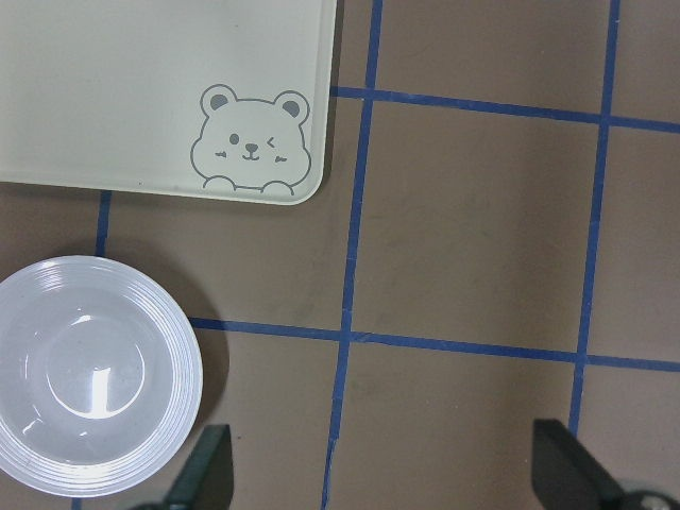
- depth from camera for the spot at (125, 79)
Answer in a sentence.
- The spot at (125, 79) sits about 18.8 inches away.
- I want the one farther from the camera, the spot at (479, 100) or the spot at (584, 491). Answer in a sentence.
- It would be the spot at (479, 100).
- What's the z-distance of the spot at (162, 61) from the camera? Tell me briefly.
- Looks like 18.8 inches.
